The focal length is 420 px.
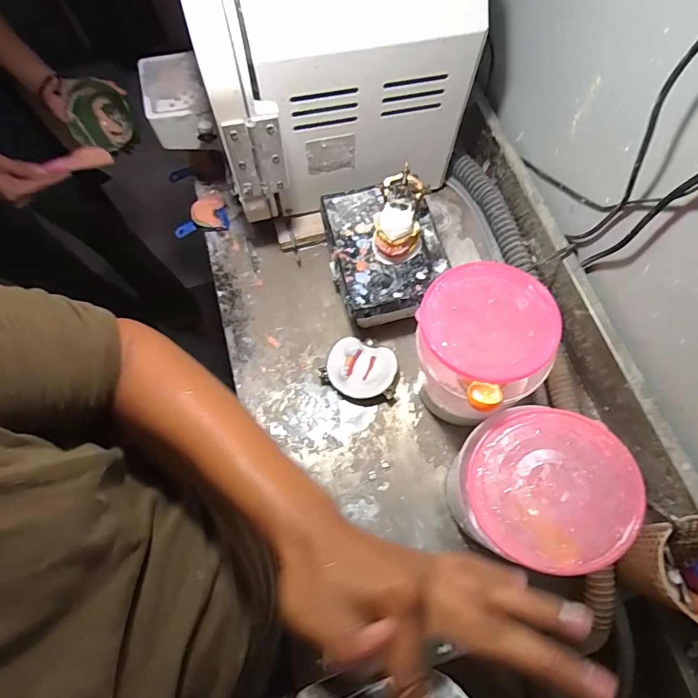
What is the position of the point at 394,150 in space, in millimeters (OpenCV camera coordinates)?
(70, -299, 648)

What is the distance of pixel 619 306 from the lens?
1.777 ft

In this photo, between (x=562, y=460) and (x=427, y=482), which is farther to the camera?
(x=427, y=482)

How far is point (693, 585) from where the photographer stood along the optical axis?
1.403ft

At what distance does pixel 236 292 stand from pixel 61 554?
0.516m

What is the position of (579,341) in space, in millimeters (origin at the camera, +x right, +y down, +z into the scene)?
(326, -9, 584)

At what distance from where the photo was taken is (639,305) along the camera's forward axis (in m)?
0.506

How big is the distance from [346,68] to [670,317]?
0.470m

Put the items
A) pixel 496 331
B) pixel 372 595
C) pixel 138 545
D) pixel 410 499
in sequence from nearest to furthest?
pixel 372 595 < pixel 138 545 < pixel 496 331 < pixel 410 499

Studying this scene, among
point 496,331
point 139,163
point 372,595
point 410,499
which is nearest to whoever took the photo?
point 372,595

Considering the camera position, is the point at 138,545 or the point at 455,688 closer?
the point at 455,688

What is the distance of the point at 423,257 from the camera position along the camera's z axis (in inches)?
24.01

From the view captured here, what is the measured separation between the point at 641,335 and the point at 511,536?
0.312 m

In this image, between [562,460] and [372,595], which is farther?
[562,460]

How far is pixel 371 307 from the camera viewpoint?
1.927 ft

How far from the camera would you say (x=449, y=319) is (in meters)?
0.486

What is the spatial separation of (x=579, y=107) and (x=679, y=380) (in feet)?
1.139

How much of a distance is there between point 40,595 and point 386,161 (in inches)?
25.58

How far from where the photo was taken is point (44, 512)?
234 mm

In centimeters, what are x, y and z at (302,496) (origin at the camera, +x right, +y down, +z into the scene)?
(-3.4, 10.8, 30.3)

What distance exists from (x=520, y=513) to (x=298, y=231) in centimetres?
54.0

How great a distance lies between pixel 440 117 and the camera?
0.605 metres

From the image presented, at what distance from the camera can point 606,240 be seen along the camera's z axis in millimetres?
533
